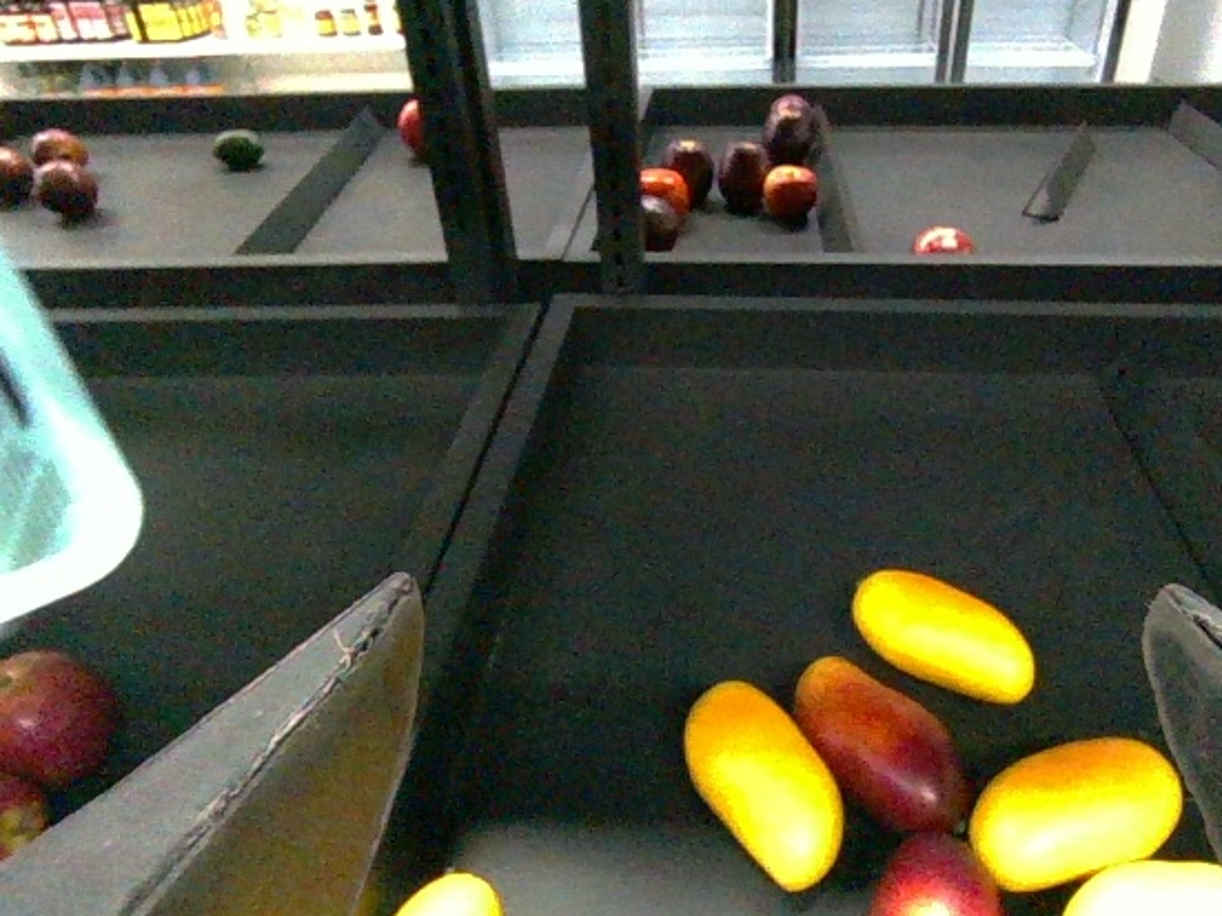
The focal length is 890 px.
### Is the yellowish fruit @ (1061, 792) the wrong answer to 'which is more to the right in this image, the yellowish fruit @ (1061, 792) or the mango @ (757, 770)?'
No

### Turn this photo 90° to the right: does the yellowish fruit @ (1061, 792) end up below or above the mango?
Below

